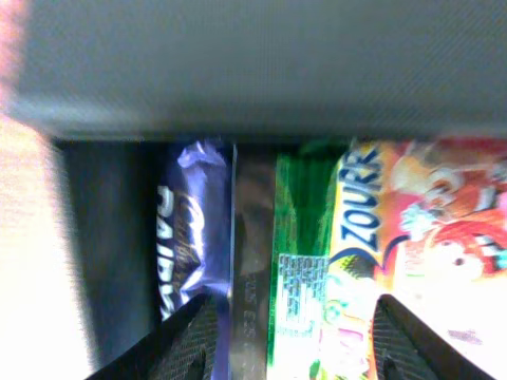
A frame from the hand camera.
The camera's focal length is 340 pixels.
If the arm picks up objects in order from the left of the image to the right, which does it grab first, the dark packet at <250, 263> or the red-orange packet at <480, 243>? the dark packet
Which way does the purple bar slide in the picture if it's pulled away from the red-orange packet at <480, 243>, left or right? left
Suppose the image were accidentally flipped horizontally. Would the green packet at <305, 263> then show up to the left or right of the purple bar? left
